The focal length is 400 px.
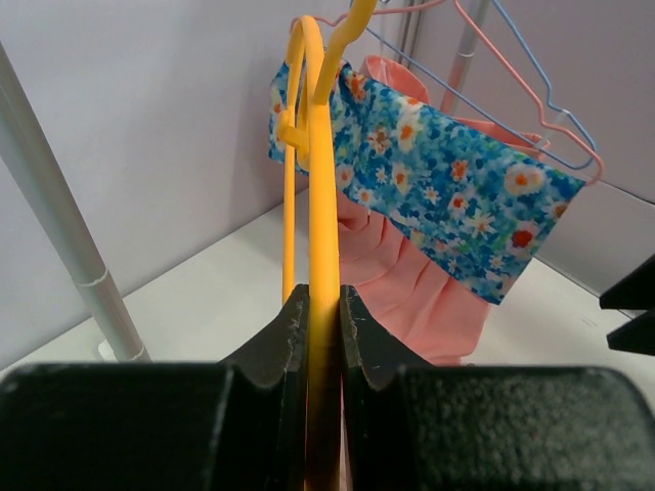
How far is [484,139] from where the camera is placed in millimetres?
422

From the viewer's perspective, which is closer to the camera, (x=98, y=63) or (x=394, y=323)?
(x=98, y=63)

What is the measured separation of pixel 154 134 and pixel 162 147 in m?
0.024

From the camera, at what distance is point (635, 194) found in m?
0.653

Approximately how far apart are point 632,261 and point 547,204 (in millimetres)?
454

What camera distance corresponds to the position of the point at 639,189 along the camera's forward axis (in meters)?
0.645

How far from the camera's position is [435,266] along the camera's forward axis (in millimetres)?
596

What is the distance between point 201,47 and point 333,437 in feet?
1.721

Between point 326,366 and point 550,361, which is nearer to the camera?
point 326,366

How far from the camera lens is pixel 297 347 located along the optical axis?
88mm

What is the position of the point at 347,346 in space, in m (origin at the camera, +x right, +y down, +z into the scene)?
(0.005, 0.022, 0.087)

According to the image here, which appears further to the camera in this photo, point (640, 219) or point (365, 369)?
point (640, 219)

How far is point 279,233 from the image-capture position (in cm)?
76.7

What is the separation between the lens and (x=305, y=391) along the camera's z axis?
9.9cm

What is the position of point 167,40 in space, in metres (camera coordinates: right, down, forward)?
(-0.187, -0.242, 0.468)

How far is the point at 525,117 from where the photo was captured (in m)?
0.714

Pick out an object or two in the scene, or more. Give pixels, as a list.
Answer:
- hanger (322,205)

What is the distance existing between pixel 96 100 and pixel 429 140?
14.89 inches
